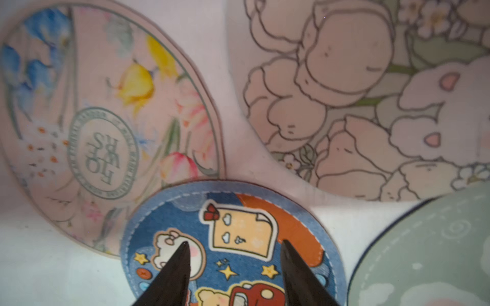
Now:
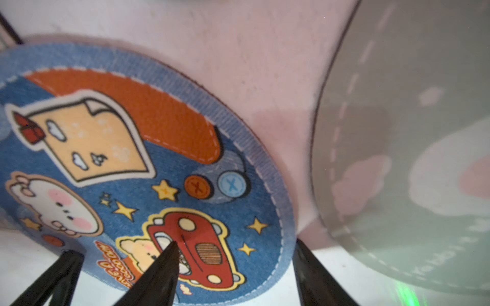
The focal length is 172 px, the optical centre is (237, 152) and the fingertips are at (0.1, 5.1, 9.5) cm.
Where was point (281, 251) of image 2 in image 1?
out of view
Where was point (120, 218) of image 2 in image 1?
[219, 275]
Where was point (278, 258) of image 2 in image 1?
out of view
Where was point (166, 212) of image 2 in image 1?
[258, 282]
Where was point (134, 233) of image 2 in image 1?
[220, 288]
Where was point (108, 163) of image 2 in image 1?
[244, 244]
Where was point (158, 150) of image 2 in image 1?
[281, 249]
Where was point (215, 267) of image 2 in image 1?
out of view
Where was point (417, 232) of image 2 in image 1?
out of view
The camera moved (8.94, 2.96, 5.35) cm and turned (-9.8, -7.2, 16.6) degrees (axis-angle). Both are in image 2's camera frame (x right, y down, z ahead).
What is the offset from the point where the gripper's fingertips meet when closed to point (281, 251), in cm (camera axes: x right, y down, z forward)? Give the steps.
Same point in image 1: out of view, so can't triangulate
Depth ≈ 9.8 cm
Right of the camera ≈ 2.6 cm
Down from the camera ≈ 5.3 cm
Offset = (right, down, depth) - fingertips = (2.6, 5.3, 9.8) - (0.1, 5.1, 9.5) = (2.5, 0.2, 0.3) cm
Between the fingers? maybe
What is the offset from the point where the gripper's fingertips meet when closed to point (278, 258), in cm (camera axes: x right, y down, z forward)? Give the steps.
Same point in image 1: out of view, so can't triangulate
Depth ≈ 10.2 cm
Right of the camera ≈ 2.5 cm
Down from the camera ≈ 5.9 cm
Offset = (right, down, depth) - fingertips = (2.5, 5.9, 10.2) - (0.1, 5.1, 9.5) = (2.4, 0.8, 0.7) cm
Between the fingers? maybe
